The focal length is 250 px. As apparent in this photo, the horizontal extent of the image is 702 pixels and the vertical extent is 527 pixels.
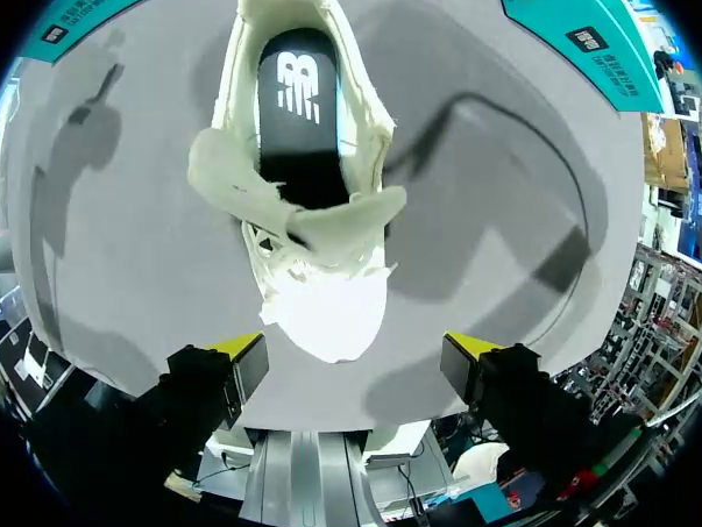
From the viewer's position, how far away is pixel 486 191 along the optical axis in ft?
0.715

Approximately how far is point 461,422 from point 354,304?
5.173ft

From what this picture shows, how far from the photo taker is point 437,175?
0.207m

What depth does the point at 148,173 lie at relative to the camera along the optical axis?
0.170m

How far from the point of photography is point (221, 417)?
61 mm

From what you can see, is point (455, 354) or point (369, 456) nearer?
point (455, 354)

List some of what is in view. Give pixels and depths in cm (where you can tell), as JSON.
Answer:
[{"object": "insole", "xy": [293, 97], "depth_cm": 13.8}, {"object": "tongue", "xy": [332, 225]}]

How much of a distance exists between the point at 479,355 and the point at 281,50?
8.33 inches

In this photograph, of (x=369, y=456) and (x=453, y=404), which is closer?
(x=453, y=404)

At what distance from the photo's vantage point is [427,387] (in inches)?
11.78

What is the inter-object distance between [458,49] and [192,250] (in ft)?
1.106

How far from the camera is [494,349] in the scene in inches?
3.08

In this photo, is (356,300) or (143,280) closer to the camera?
(356,300)

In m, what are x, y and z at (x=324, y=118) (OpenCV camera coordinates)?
(-0.019, -0.099, 0.147)

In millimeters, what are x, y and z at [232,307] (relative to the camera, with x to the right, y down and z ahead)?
(-120, 46, 226)

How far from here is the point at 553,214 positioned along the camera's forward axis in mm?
238

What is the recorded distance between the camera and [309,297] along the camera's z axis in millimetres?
169

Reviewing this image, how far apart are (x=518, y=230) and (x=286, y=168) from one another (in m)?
0.255
